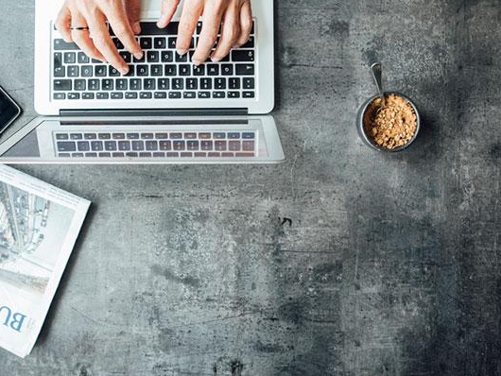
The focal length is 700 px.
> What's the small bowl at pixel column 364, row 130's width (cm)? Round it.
9 cm
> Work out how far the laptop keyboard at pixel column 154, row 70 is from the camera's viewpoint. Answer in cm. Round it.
95 cm
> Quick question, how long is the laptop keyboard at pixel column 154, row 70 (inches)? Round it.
11 in
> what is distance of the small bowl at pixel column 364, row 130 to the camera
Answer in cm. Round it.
95 cm
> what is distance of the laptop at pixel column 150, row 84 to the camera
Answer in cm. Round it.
95 cm
